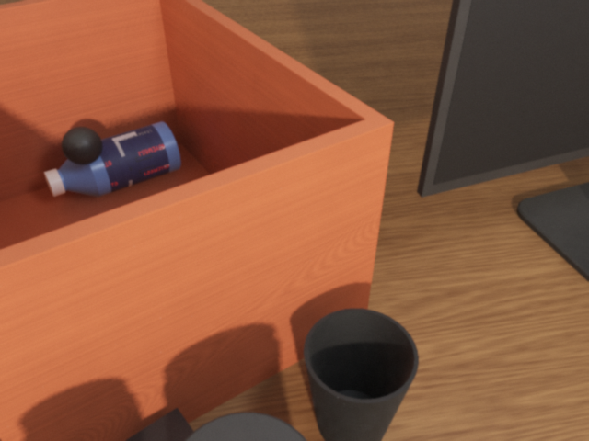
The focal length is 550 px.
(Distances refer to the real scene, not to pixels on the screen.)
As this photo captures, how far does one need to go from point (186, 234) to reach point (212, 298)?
0.07 meters

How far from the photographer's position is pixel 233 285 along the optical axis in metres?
0.38

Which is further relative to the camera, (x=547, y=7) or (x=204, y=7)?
(x=204, y=7)

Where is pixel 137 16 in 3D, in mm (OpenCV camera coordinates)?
(-181, -235, 630)

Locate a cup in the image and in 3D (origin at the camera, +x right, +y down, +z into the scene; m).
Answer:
(358, 370), at (0.053, 0.124, 0.450)

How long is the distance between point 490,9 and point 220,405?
36.5cm

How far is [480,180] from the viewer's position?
47.0 centimetres

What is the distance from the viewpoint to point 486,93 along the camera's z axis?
1.342 feet

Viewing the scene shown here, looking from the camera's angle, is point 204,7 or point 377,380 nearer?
point 377,380

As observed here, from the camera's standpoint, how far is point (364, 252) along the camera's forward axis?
1.487ft

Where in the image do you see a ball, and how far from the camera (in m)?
(82, 145), 0.588 m

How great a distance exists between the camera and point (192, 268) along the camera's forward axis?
1.144 feet

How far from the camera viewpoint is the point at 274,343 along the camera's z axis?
452 mm

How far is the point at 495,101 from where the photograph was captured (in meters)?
0.42

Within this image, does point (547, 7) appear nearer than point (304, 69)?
Yes

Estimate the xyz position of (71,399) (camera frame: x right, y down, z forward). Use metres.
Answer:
(-0.144, 0.115, 0.351)

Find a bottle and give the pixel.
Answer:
[120, 163]

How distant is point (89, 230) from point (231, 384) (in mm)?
211

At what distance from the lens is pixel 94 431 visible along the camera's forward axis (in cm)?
38.2

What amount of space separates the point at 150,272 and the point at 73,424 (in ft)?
0.42
